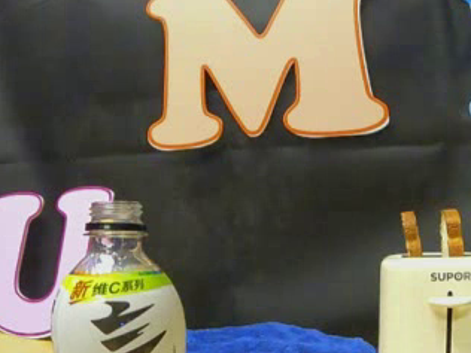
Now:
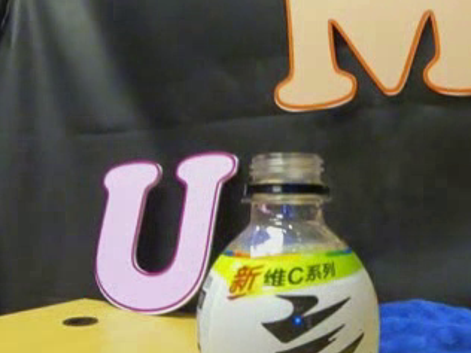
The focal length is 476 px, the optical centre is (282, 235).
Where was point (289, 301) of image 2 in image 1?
[110, 305]
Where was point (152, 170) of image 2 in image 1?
[34, 202]
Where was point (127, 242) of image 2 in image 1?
[10, 270]
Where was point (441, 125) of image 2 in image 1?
[298, 165]
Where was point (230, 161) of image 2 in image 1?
[106, 195]
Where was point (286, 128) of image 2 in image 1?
[157, 166]
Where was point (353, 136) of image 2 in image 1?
[217, 174]
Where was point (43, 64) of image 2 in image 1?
out of view
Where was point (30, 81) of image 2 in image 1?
out of view
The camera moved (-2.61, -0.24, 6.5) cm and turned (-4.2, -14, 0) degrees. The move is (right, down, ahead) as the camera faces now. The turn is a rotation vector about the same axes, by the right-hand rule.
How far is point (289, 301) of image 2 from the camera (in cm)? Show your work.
Same point in image 1: (110, 305)
Lens distortion: too large to triangulate
Depth by eye ≈ 13.6 cm
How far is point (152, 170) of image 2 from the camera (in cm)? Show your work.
Same point in image 1: (34, 202)
Lens distortion: too large to triangulate
Depth by eye ≈ 84.6 cm
